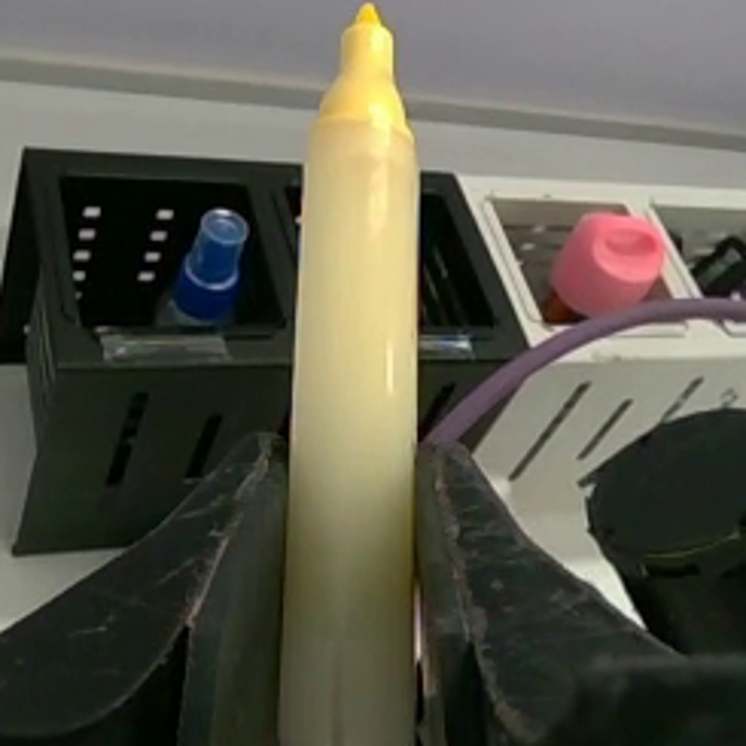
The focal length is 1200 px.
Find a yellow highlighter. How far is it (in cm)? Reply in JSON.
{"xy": [354, 366], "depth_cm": 13.4}
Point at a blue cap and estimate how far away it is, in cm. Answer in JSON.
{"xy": [205, 281], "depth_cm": 43.9}
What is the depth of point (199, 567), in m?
0.10
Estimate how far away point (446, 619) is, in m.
0.09
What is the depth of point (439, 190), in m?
0.52
